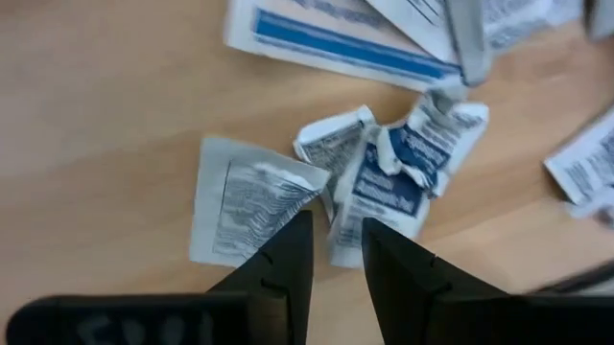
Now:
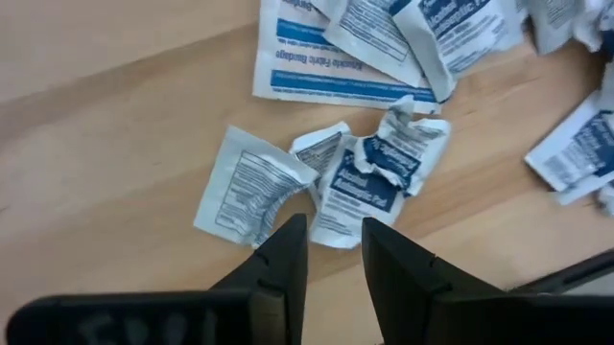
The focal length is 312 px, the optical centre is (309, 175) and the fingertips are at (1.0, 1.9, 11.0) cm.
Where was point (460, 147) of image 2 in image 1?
[486, 141]
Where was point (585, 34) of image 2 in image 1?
out of view
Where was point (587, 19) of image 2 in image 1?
out of view
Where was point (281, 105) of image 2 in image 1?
[267, 66]
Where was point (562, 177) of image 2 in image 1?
[581, 186]
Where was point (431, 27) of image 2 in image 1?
out of view
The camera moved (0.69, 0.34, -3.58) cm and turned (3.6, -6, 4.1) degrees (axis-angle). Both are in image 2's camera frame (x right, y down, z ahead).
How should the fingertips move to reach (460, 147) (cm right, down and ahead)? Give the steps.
Match in image 1: (486, 141)
Lens distortion: small
Without the rotation = (486, 141) rotated by (-3.6, 6, -4.1) degrees = (528, 145)
Shift in x = 528 - 460 = 68 px
Pixels from centre = 528 - 309 = 219 px
Depth = (focal length * move right - pixels from centre * move ahead) / shift = (312 * 0.69 - 219 * (-3.58)) / 68 = (215.28 - (-784.02)) / 68 = 999.3 / 68 = 14.7 cm
Right of the camera = (x - centre x) * depth / focal length = (460 - 309) * 14.7 / 312 = 7.1 cm
Down from the camera = (y - centre y) * depth / focal length = (147 - 175) * 14.7 / 312 = -1.3 cm
From the fingertips = (right, down, depth) - fingertips = (7.1, -1.3, 14.7) - (1.0, 1.9, 11.0) = (6.1, -3.2, 3.7) cm
Would closing now pinch that exact spot? no
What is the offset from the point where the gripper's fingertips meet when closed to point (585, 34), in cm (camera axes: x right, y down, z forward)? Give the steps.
Match in image 1: out of view, so can't triangulate
Estimated depth: about 14.1 cm
Right of the camera: about 12.6 cm
Down from the camera: about -6.5 cm
From the fingertips = (right, down, depth) - fingertips = (12.6, -6.5, 14.1) - (1.0, 1.9, 11.0) = (11.6, -8.4, 3.1) cm
Would closing now pinch that exact spot? no
